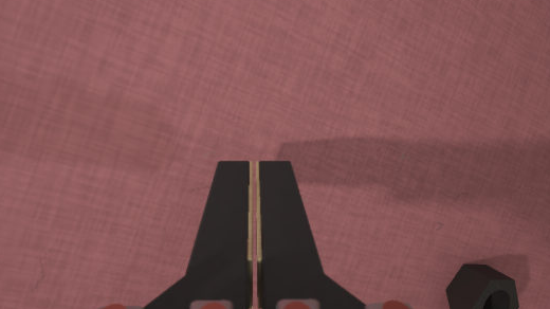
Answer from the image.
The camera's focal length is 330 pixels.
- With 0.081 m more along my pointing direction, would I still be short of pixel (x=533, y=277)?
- No.
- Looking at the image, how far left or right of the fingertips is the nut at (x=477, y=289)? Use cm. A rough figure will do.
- 10 cm right.
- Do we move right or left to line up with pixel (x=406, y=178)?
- Right.
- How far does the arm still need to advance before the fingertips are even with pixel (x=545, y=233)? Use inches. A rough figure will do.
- Around 2 in.
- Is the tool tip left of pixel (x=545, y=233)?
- Yes.
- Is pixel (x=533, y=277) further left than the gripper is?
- No.
